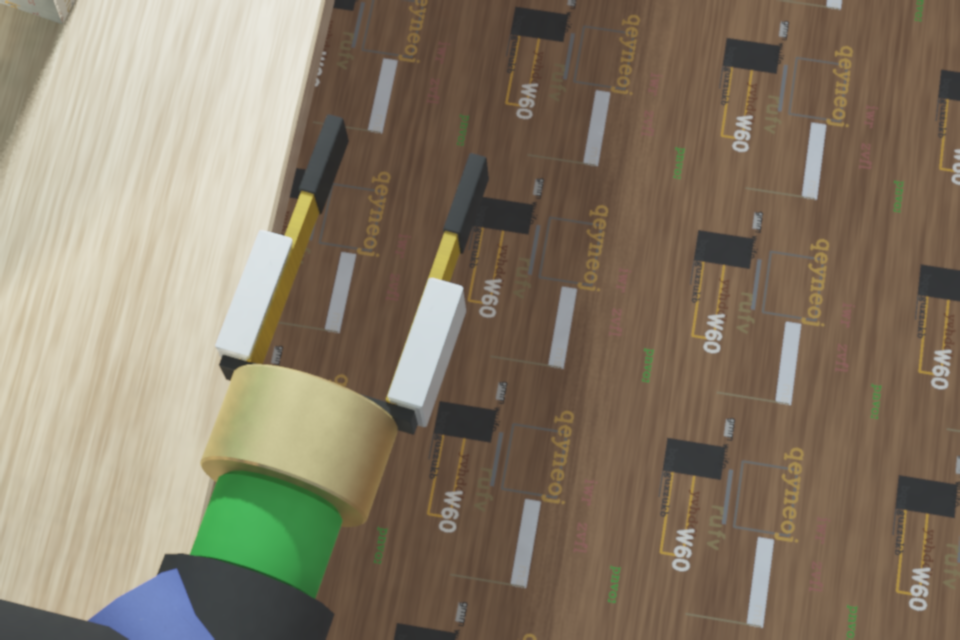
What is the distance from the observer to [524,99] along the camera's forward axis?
2.131 meters

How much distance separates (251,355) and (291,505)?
78mm

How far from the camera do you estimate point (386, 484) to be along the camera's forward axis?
197.9cm

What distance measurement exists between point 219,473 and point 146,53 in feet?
0.904

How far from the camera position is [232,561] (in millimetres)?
882

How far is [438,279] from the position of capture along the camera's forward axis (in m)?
0.941

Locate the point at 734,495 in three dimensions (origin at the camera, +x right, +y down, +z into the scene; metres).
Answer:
(0.237, 0.164, 1.972)

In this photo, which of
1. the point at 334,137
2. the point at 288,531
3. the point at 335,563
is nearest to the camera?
the point at 288,531

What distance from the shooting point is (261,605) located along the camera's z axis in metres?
0.868

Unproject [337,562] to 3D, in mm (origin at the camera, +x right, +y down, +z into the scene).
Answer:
(-132, 224, 1951)

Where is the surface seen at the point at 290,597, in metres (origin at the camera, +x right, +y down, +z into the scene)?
(-0.078, 0.115, 0.874)

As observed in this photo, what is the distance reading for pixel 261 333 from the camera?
937 mm

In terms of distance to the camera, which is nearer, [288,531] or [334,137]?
[288,531]

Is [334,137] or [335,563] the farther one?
[335,563]

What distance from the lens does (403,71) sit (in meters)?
2.144

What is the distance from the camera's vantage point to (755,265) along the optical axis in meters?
2.060

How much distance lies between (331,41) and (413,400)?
4.217 feet

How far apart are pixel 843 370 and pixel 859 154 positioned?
232mm

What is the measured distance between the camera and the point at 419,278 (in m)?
2.058

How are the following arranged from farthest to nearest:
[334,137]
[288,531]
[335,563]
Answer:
1. [335,563]
2. [334,137]
3. [288,531]

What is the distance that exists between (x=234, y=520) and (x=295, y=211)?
0.150 metres

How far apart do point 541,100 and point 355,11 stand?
0.710 feet

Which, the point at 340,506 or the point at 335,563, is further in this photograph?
the point at 335,563
